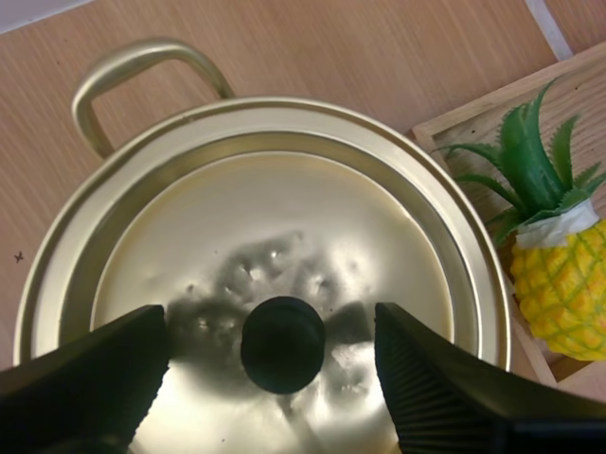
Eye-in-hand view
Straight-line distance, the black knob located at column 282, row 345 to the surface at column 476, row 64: 8in.
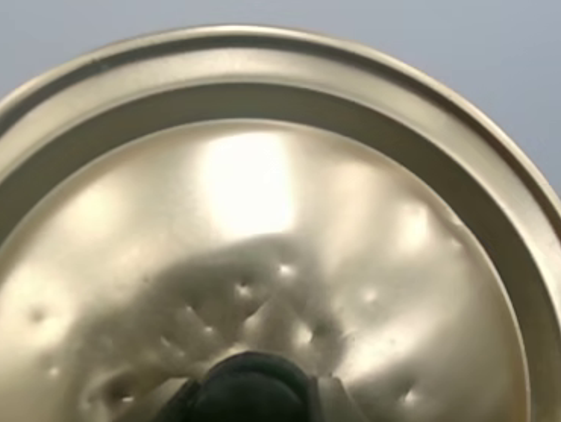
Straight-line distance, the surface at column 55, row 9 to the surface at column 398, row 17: 7in.
